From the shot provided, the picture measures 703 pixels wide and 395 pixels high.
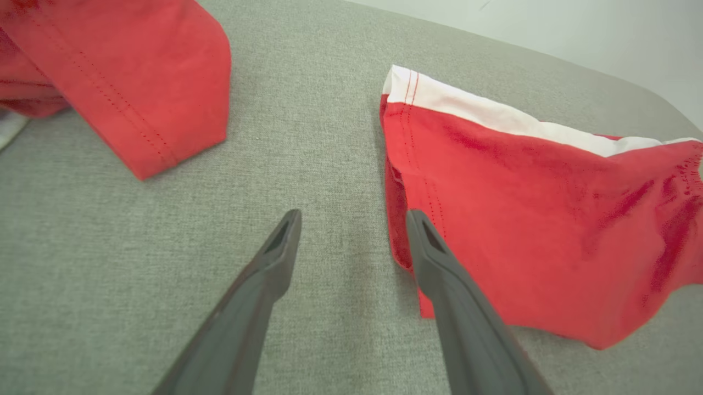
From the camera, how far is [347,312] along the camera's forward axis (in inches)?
4.77

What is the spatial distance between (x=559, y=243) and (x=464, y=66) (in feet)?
0.607

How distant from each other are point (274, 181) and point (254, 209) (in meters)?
0.019

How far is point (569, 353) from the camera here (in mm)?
140

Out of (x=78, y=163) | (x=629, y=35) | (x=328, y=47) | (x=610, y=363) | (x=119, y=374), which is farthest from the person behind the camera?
(x=629, y=35)

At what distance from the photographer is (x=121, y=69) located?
118 mm

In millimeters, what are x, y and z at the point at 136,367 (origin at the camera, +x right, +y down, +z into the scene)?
(-78, 65, 96)

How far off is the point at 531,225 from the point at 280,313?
5.94 inches

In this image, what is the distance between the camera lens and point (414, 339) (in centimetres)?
12.3

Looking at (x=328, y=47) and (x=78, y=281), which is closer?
(x=78, y=281)

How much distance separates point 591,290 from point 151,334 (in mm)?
219

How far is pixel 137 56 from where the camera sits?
12.2cm

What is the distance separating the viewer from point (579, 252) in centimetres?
15.8

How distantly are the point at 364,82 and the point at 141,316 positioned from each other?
18.9 centimetres

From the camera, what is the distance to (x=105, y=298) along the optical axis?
10.3 cm

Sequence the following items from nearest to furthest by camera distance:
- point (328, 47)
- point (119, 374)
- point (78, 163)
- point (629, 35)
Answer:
point (119, 374)
point (78, 163)
point (328, 47)
point (629, 35)

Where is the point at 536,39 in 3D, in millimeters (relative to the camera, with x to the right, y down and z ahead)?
(404, -325, 554)

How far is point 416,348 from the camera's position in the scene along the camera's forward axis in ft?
0.398

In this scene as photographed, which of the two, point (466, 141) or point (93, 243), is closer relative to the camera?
point (93, 243)

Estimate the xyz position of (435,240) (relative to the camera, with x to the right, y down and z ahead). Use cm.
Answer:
(2.8, 1.6, 8.6)

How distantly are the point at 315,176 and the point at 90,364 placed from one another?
118 mm

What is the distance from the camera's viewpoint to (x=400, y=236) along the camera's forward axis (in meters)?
0.138
